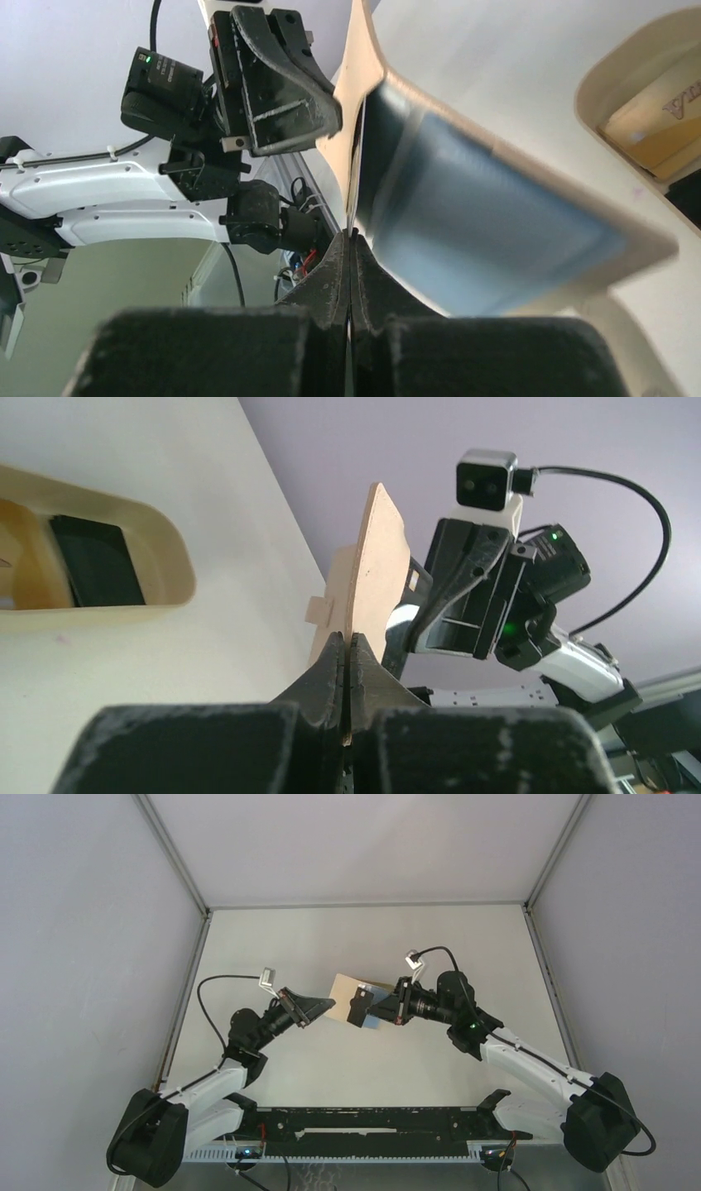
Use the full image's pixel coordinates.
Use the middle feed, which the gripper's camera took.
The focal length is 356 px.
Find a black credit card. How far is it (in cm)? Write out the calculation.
Pixel: (95, 563)
Endpoints: (66, 570), (127, 551)
Size in the image = sqrt((127 - 66)**2 + (570 - 551)**2) = 64 px
Real size ~ 5.6 cm
Distance = focal length * real size / size in the image = 356 * 5.6 / 64 = 31.1 cm
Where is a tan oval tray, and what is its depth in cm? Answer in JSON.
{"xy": [169, 533], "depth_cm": 34.2}
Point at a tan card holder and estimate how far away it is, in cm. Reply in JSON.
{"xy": [376, 563], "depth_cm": 16.1}
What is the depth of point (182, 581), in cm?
34.1
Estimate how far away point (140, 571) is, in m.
0.33
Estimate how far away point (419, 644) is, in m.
0.22
